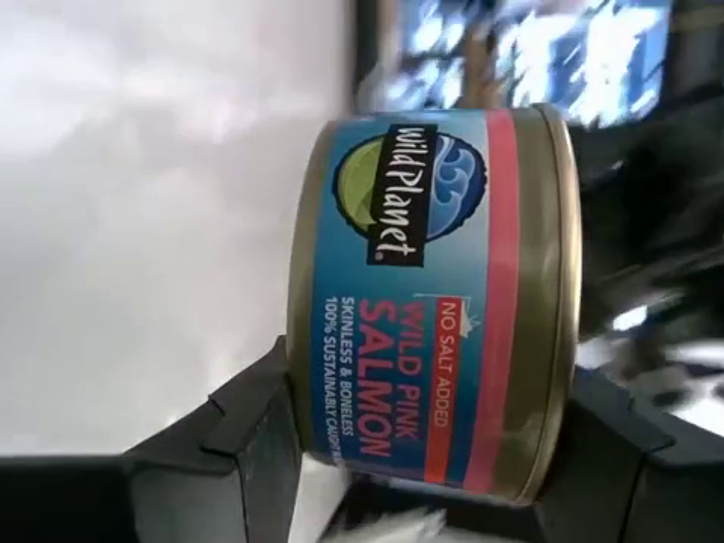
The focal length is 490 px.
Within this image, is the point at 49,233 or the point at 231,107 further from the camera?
the point at 231,107

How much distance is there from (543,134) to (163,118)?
7.81 inches

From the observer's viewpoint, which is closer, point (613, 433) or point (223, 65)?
point (613, 433)

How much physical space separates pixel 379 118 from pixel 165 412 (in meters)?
0.207

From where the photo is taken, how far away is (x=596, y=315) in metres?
0.214

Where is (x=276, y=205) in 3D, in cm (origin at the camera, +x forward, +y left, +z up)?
(34.7, 6.1, 4.7)

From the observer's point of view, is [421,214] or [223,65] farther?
[223,65]

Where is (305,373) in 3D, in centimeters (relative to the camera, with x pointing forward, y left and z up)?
(8.0, 0.9, -1.7)

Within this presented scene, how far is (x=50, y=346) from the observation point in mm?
177

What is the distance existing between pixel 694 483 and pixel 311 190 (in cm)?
6.4

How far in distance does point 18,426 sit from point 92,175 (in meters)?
0.096

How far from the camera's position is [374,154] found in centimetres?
8.2

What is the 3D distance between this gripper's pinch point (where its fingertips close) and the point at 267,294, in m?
0.242

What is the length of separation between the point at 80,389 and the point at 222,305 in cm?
10.3

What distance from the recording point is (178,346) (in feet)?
0.817

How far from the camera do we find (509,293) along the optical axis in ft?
0.232

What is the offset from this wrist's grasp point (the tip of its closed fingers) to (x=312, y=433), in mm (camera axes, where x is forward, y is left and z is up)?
(-25, 17, -8)

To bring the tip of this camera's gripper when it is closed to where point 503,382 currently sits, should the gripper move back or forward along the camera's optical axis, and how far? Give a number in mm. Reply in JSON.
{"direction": "back", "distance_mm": 37}

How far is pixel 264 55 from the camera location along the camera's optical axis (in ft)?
1.030

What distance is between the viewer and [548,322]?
70 millimetres

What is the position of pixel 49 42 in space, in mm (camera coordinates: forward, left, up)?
(169, 110, 80)

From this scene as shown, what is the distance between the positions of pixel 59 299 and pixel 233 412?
0.477 feet

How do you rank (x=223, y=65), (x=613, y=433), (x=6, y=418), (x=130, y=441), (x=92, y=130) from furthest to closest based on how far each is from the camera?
(x=223, y=65) → (x=130, y=441) → (x=92, y=130) → (x=6, y=418) → (x=613, y=433)

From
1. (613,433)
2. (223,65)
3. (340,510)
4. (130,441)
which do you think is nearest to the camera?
(613,433)

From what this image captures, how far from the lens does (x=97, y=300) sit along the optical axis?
0.645 ft

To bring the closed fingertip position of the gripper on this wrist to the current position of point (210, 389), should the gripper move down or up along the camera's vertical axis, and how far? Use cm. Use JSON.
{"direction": "down", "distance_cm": 4.8}

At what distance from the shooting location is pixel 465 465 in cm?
7.9
